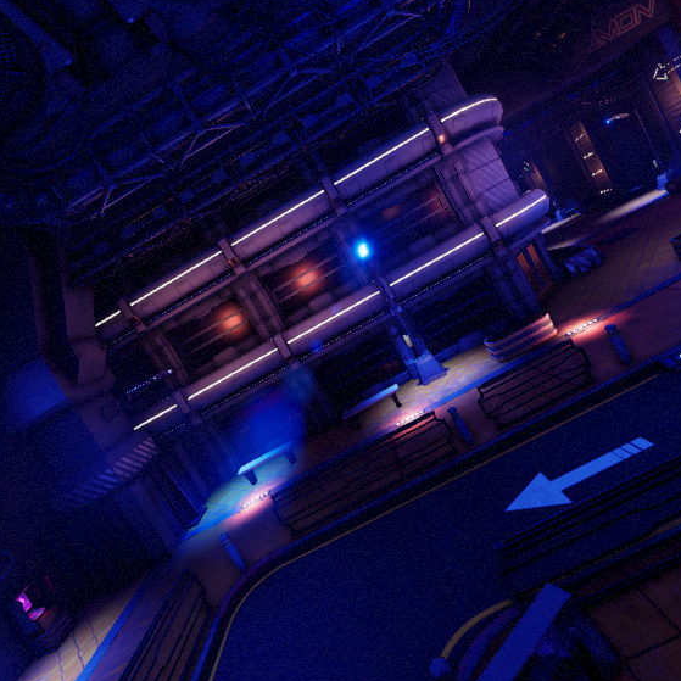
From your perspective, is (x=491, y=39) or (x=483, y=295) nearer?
(x=483, y=295)

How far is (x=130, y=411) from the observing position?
58.6ft

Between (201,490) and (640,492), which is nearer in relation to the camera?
(640,492)

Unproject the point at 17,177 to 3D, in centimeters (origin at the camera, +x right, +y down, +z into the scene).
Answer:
(-773, -391, 891)

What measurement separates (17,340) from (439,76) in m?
19.3

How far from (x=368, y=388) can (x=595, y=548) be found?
12.0 m

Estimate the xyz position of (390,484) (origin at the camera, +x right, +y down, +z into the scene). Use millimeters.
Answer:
(1276, 3712, 10335)

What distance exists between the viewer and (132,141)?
8952 mm

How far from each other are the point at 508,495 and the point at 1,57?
13.0 metres

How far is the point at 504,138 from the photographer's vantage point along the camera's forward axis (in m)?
27.3

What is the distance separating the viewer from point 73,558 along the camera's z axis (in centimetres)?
1369

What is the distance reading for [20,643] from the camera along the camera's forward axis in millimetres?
11608

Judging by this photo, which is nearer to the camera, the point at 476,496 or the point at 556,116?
the point at 476,496

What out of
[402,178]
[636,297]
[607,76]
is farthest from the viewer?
[607,76]

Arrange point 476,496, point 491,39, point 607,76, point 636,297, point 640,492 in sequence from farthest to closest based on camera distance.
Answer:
point 607,76 > point 491,39 > point 636,297 > point 476,496 > point 640,492

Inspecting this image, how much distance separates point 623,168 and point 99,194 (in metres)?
37.9

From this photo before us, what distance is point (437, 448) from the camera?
1021cm

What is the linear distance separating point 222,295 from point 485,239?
11.5 m

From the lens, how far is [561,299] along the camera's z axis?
1726 centimetres

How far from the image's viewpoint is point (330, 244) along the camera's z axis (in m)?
17.2

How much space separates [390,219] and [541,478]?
479 inches

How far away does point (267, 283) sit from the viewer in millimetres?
17413

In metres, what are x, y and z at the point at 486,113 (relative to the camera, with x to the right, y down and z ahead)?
(6.02, -9.39, 15.96)
